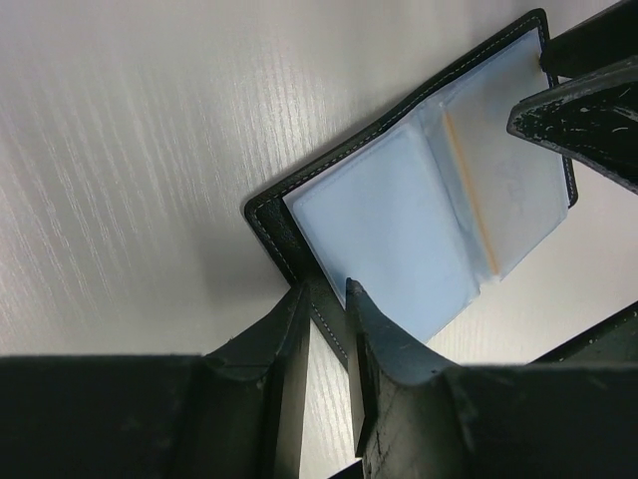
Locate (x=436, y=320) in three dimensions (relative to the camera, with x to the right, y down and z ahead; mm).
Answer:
(53, 38, 184)

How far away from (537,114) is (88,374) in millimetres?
155

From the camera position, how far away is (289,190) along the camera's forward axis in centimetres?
13.8

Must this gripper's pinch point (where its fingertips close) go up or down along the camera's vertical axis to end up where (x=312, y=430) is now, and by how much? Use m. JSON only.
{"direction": "down", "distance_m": 0.068}

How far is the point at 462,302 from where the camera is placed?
189mm

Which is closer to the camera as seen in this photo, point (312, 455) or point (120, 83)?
point (120, 83)

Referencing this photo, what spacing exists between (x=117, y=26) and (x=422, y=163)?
11.3cm

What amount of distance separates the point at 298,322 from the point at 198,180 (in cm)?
5.8

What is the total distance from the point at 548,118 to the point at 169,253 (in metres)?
0.14

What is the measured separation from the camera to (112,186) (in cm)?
11.4

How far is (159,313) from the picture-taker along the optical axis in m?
0.13

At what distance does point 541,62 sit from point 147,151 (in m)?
0.17

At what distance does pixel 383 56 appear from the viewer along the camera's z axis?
0.14 metres

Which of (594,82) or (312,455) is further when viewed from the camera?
(312,455)

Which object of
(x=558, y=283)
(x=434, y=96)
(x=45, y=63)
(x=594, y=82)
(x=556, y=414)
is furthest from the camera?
(x=558, y=283)

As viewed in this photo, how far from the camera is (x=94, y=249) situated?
0.381ft

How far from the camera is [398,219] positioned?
0.522 feet

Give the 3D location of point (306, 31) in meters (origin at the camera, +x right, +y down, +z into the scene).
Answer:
(-0.006, -0.069, 0.128)

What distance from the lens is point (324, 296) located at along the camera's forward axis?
15.5 centimetres

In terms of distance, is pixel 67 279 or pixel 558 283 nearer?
pixel 67 279

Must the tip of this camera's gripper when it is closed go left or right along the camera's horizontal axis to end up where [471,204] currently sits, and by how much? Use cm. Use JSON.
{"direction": "right", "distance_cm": 6.5}

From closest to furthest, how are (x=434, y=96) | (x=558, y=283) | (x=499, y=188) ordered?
(x=434, y=96)
(x=499, y=188)
(x=558, y=283)

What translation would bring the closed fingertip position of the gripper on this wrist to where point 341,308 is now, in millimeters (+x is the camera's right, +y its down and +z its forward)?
(6, 9, 11)

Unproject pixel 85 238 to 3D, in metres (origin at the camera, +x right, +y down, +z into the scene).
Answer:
(-0.071, -0.001, 0.114)

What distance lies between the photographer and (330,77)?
13.6 cm

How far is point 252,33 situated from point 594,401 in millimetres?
126

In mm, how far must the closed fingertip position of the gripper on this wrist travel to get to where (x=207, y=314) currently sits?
44
